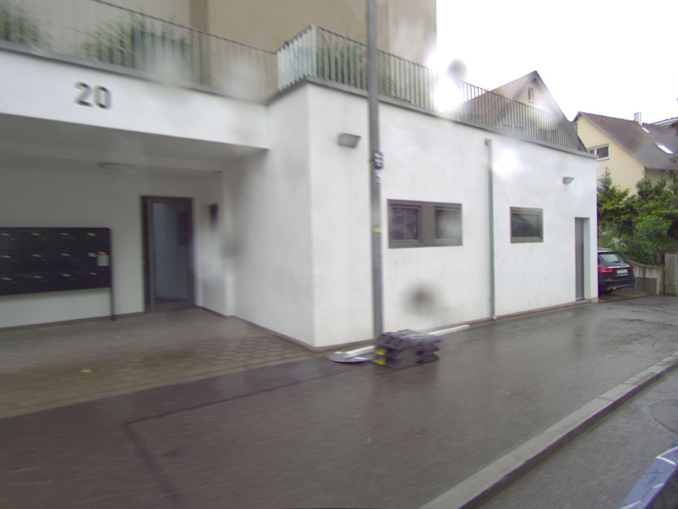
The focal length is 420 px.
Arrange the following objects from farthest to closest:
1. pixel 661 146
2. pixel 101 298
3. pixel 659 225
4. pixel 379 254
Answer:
pixel 661 146 → pixel 659 225 → pixel 101 298 → pixel 379 254

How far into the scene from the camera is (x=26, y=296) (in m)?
6.58

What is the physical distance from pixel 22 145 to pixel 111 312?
9.57ft

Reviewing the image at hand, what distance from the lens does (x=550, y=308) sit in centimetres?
968

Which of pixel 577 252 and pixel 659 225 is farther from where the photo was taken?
pixel 659 225

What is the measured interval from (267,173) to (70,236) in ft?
11.1

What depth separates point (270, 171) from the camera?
627 centimetres

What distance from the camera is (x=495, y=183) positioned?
8.30 metres

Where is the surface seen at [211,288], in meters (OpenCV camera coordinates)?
(-2.42, 0.61, 7.94)

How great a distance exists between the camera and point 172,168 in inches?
272

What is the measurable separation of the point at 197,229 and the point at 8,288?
3.12 metres

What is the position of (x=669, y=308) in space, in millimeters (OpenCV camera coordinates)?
(8061, 1259, 10407)

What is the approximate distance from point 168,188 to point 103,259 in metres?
1.72

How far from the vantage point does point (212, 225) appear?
26.7ft

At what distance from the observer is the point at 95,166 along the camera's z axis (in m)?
7.17

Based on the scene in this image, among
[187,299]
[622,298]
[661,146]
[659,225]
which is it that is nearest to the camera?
[187,299]

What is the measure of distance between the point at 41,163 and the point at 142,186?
5.52ft

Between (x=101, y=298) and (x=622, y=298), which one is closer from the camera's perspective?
(x=101, y=298)

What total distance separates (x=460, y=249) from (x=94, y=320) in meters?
6.46

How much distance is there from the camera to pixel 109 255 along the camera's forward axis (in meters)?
7.12

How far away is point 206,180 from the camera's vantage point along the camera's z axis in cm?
794

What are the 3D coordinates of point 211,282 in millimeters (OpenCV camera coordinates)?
(-2416, 514, 7927)

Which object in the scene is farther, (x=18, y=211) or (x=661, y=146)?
(x=661, y=146)
